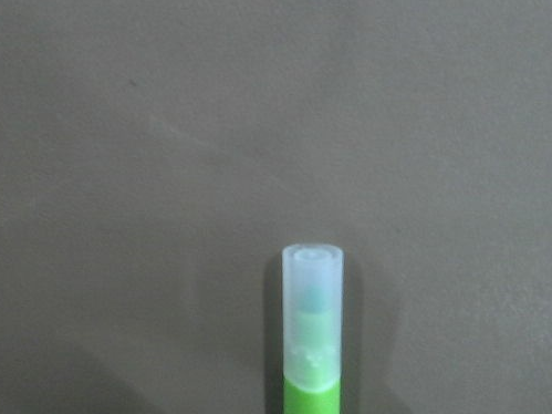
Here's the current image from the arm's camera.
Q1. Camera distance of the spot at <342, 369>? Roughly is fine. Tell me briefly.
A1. Seen from the camera, the spot at <342, 369> lies at a depth of 15 centimetres.

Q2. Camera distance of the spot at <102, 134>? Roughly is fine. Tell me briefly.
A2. Seen from the camera, the spot at <102, 134> lies at a depth of 13 centimetres.

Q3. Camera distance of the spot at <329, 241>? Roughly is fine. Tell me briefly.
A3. Seen from the camera, the spot at <329, 241> lies at a depth of 14 centimetres.

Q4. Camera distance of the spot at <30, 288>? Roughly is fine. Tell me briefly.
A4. Seen from the camera, the spot at <30, 288> lies at a depth of 14 centimetres.

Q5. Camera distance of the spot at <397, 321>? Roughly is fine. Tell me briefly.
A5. Seen from the camera, the spot at <397, 321> lies at a depth of 15 centimetres.

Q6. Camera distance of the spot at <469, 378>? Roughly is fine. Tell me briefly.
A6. Seen from the camera, the spot at <469, 378> lies at a depth of 15 centimetres.

